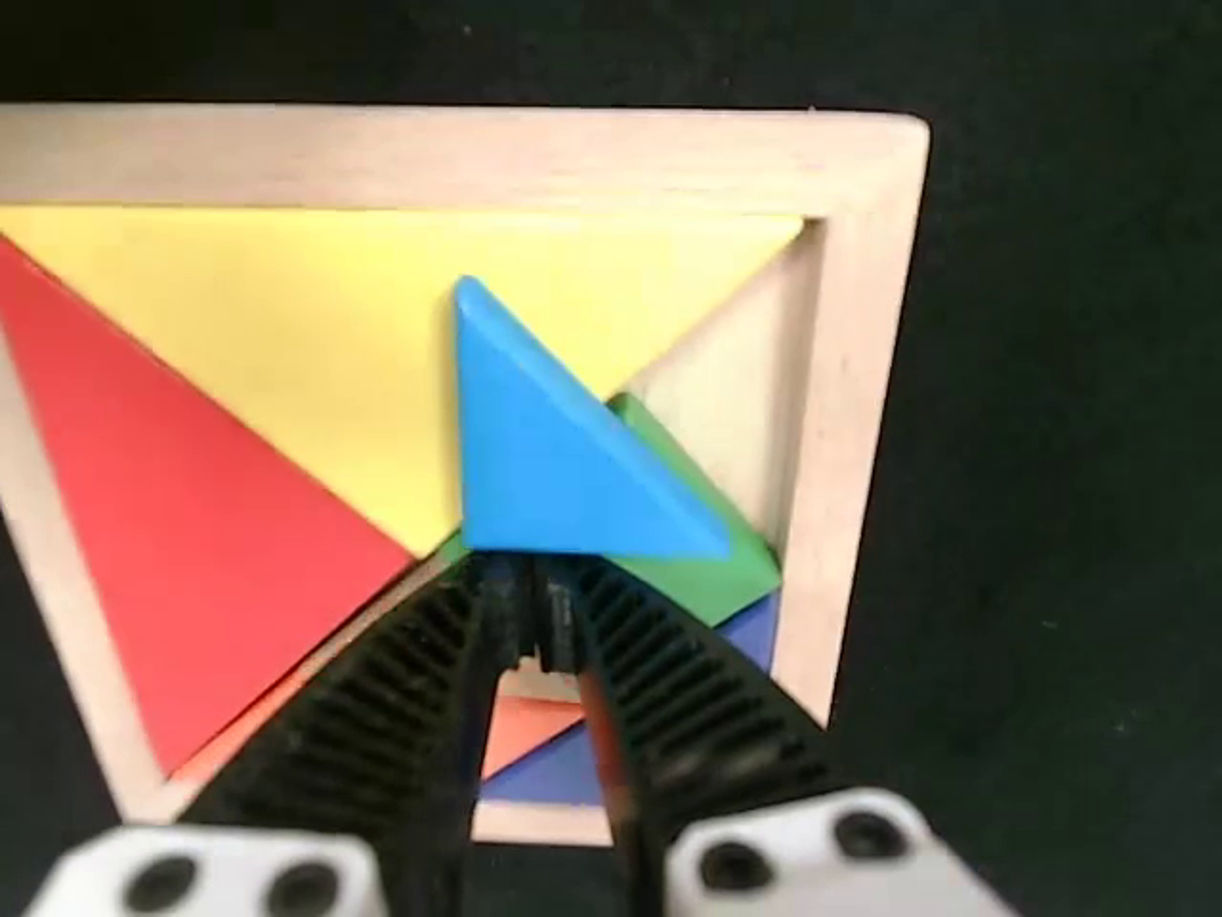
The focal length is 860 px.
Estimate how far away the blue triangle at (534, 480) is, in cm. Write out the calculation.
Actual size ≈ 2.8 cm
Edge pixels: (471, 545), (606, 407)
Apparent size = √((606 − 471)² + (545 − 407)²) = 193 px
Distance = focal length × actual size / apparent size = 860 × 2.8 / 193 = 12.5 cm
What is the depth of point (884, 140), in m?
0.10
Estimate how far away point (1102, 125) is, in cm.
10.3
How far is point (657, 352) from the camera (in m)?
0.11
